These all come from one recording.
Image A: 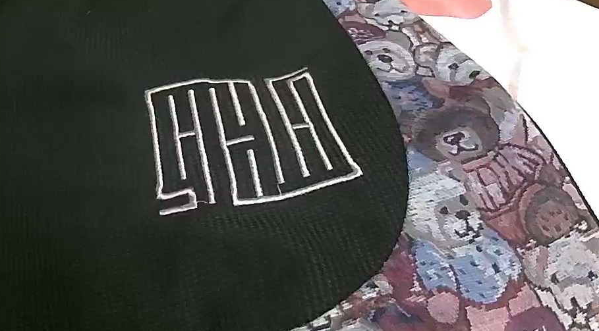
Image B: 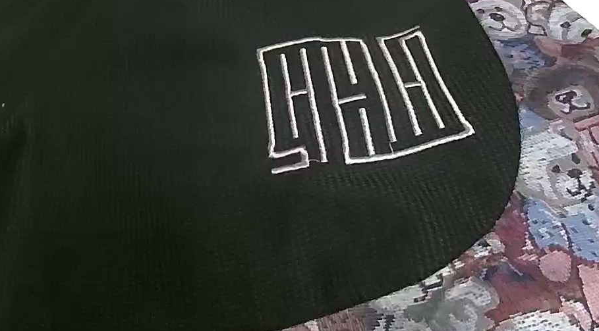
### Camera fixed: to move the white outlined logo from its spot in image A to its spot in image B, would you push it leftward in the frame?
no

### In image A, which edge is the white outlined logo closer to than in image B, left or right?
left

